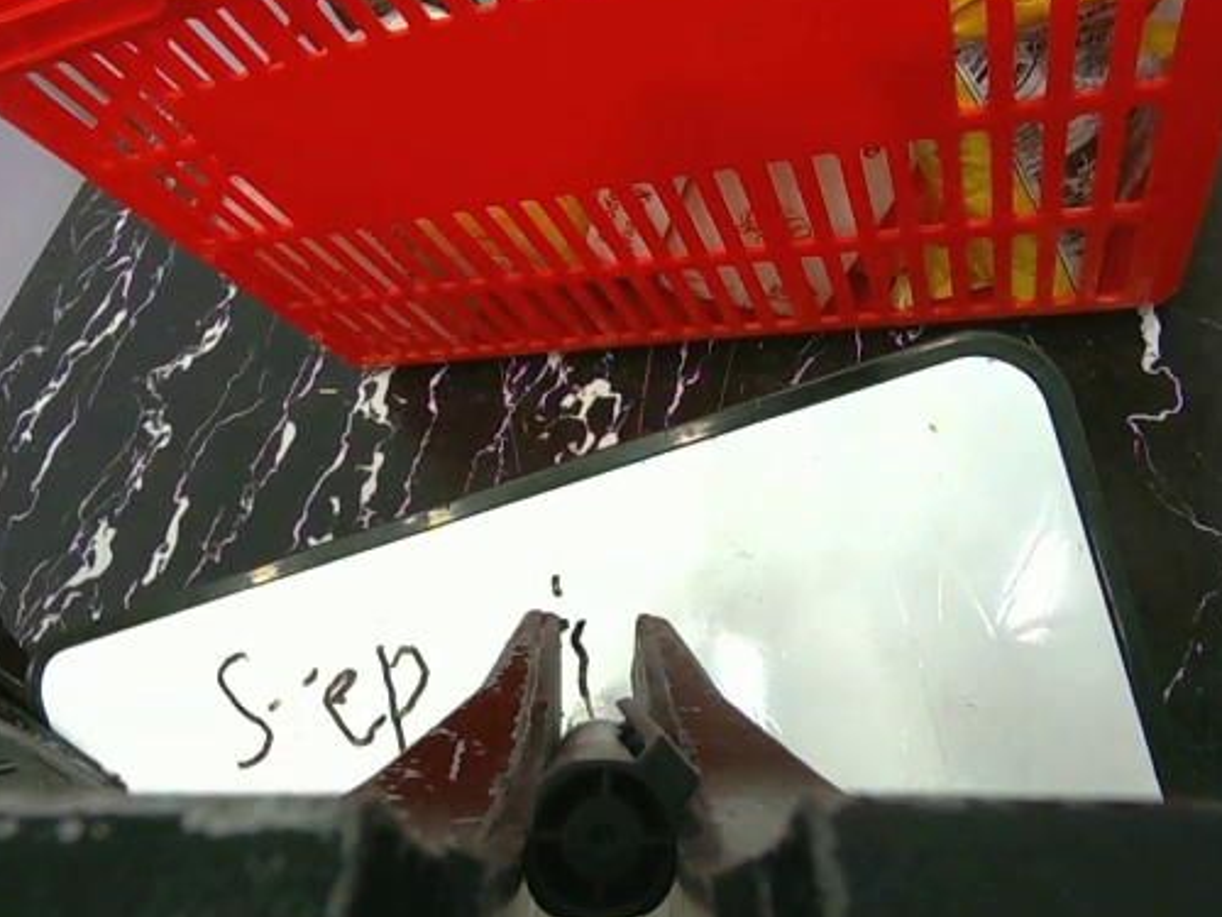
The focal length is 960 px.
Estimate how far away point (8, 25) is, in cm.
28.9
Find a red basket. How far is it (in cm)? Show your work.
Pixel: (712, 138)
Opposite edges: (45, 144), (1220, 144)
Size in the image = 1220 − 45 = 1175 px
True size ≈ 39.8 cm
Distance = focal length × true size / size in the image = 960 × 39.8 / 1175 = 32.5 cm
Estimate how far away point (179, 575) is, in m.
0.496
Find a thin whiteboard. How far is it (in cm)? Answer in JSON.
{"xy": [863, 541], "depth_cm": 21.8}
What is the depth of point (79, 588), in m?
0.525
